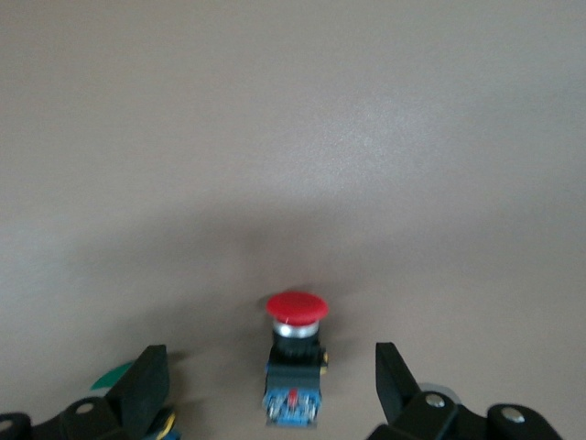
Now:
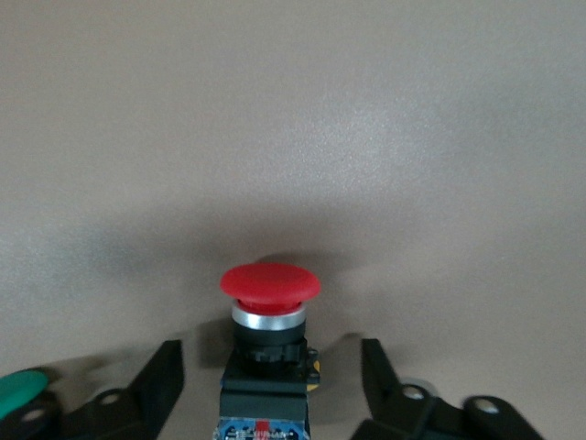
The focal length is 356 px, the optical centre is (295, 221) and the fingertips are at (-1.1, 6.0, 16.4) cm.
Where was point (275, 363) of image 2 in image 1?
[300, 357]
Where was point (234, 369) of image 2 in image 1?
[275, 360]
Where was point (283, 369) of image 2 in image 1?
[305, 359]
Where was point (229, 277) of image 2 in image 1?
[270, 303]
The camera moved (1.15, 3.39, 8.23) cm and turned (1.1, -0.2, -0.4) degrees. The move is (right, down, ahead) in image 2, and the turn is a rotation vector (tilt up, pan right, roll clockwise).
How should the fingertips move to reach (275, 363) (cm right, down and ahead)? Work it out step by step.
Match in image 1: (300, 357)
Lens distortion: small
Without the rotation = (300, 357) rotated by (-1.1, 0.2, 0.4) degrees = (300, 365)
Shift in x = 300 - 275 = 25 px
Pixels from centre = 300 - 295 = 5 px
Depth = (focal length * move right - pixels from centre * move ahead) / shift = (356 * 1.15 - 5 * 8.23) / 25 = (409.4 - 41.15) / 25 = 368.25 / 25 = 14.7 cm
Right of the camera = (x - centre x) * depth / focal length = (275 - 295) * 14.7 / 356 = -0.8 cm
Down from the camera = (y - centre y) * depth / focal length = (363 - 221) * 14.7 / 356 = 5.9 cm
Offset = (right, down, depth) - fingertips = (-0.8, 5.9, 14.7) - (-1.1, 6.0, 16.4) = (0.3, -0.1, -1.7) cm
If I closed now, would that point be between the fingertips? yes
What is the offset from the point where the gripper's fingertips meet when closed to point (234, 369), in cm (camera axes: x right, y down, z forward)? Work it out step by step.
Match in image 1: (275, 360)
Lens distortion: small
Without the rotation = (275, 360) rotated by (-1.1, 0.2, 0.4) degrees = (275, 368)
Shift in x = 275 - 234 = 41 px
Pixels from centre = 275 - 295 = -20 px
Depth = (focal length * move right - pixels from centre * move ahead) / shift = (356 * 1.15 - (-20) * 8.23) / 41 = (409.4 - (-164.6)) / 41 = 574 / 41 = 14.0 cm
Right of the camera = (x - centre x) * depth / focal length = (234 - 295) * 14.0 / 356 = -2.4 cm
Down from the camera = (y - centre y) * depth / focal length = (369 - 221) * 14.0 / 356 = 5.8 cm
Offset = (right, down, depth) - fingertips = (-2.4, 5.8, 14.0) - (-1.1, 6.0, 16.4) = (-1.3, -0.2, -2.4) cm
If I closed now, would that point be between the fingertips? yes
